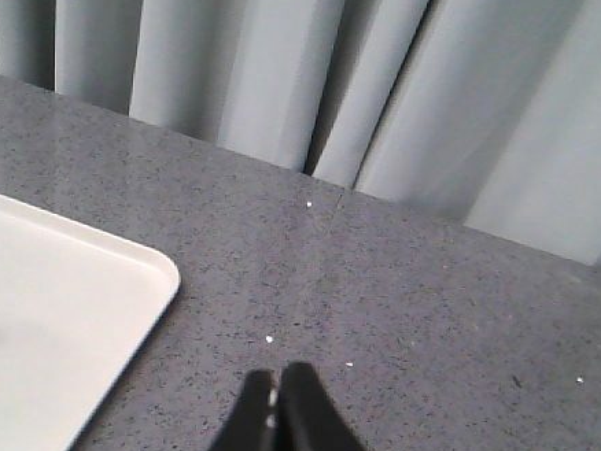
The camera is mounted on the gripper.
farther of the point at (x=136, y=195) and the point at (x=247, y=132) - the point at (x=247, y=132)
d_depth(the point at (x=73, y=85), the point at (x=556, y=307)) - 113 mm
camera-to-point at (x=323, y=129) distance - 656 mm
farther from camera (the point at (x=439, y=332) vs the point at (x=336, y=195)) - the point at (x=336, y=195)
the point at (x=136, y=195) ↔ the point at (x=556, y=307) distance - 367 mm
